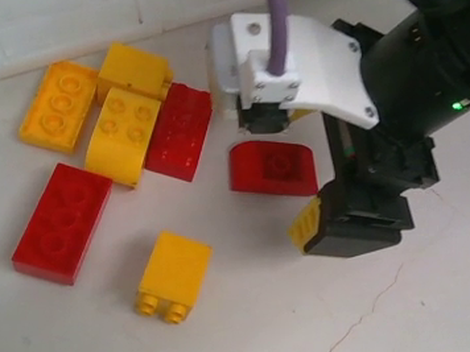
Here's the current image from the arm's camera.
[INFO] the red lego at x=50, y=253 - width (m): 0.03
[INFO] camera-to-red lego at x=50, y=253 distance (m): 0.28
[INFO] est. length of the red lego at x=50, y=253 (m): 0.06
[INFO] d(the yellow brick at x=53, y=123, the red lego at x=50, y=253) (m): 0.09
